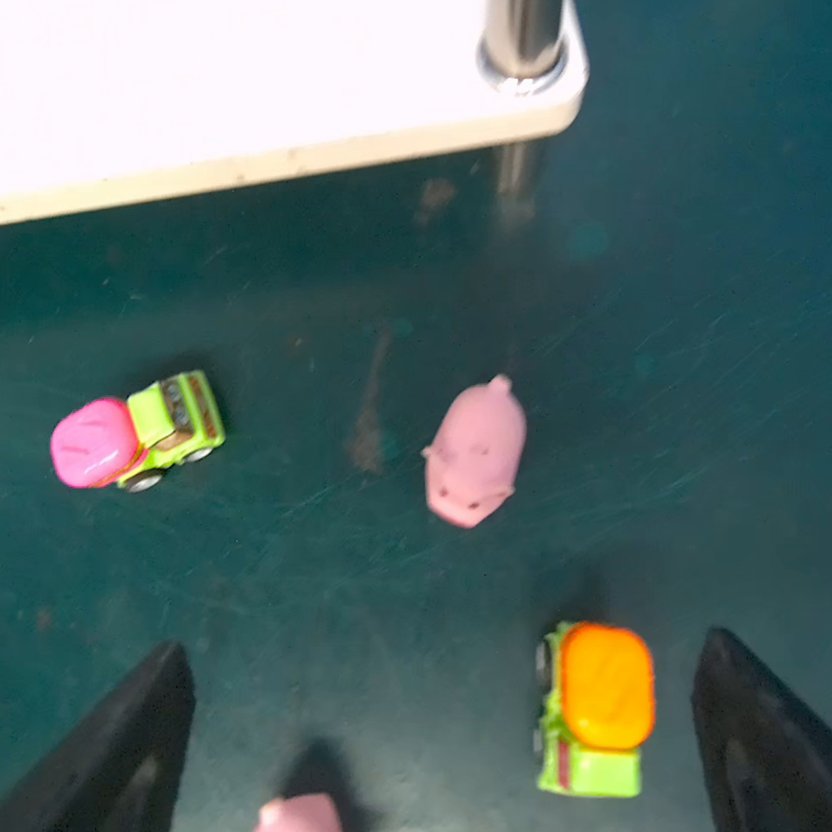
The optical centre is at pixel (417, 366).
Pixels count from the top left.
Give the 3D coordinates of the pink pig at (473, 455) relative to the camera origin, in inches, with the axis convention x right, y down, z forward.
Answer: (0.6, 1.6, 7.9)
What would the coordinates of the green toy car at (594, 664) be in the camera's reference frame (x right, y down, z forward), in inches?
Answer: (1.9, 3.6, 6.8)
